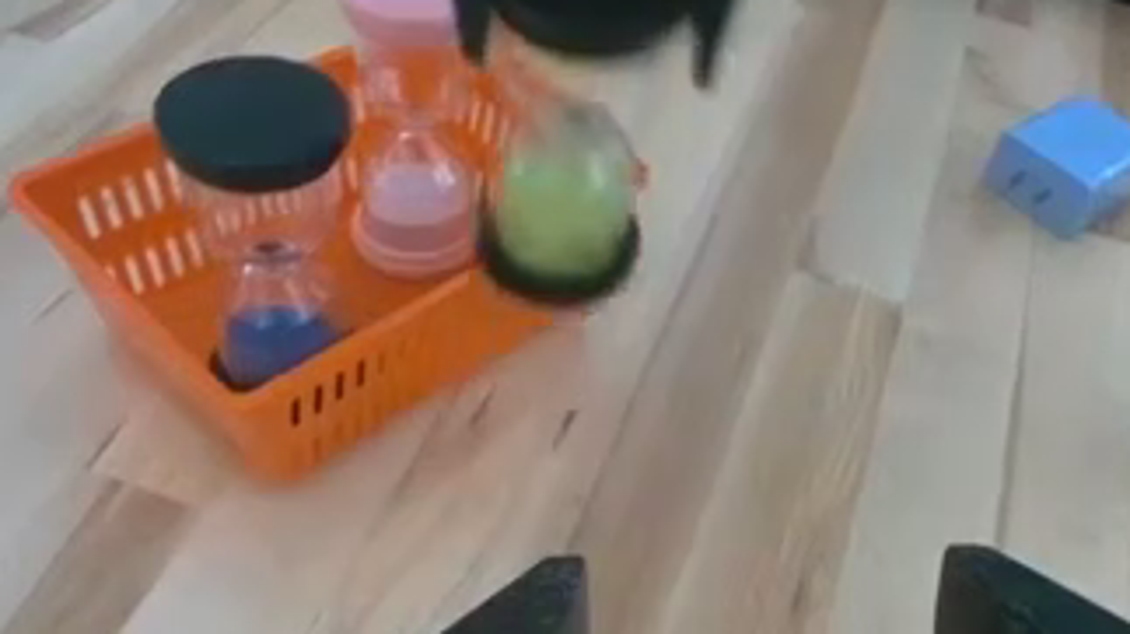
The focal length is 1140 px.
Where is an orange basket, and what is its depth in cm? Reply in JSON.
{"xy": [99, 201], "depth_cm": 32.9}
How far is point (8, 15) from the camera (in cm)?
45.8
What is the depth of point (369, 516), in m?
0.325
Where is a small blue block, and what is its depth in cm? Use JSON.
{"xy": [1072, 155], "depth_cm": 45.1}
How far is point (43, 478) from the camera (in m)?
0.317
